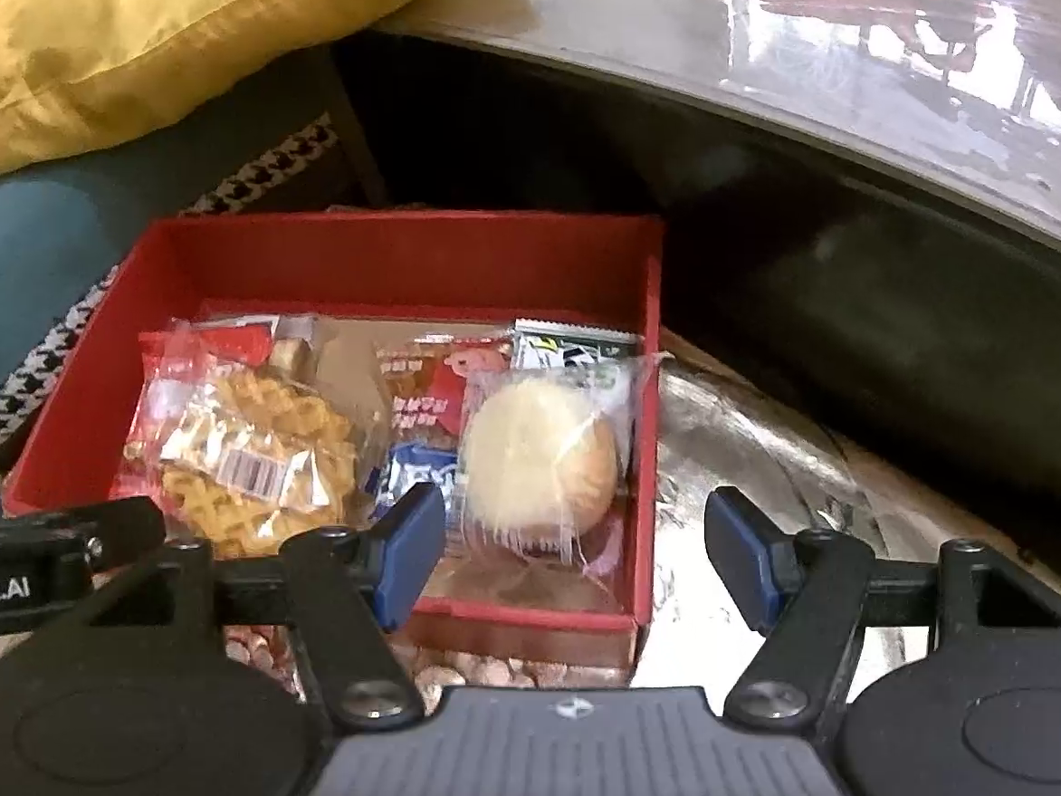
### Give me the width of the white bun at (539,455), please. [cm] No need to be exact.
~6 centimeters.

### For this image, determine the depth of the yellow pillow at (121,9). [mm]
~238 millimeters.

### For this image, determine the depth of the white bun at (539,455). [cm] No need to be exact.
~23 centimeters.

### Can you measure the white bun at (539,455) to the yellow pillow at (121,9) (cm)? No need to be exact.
~28 centimeters.

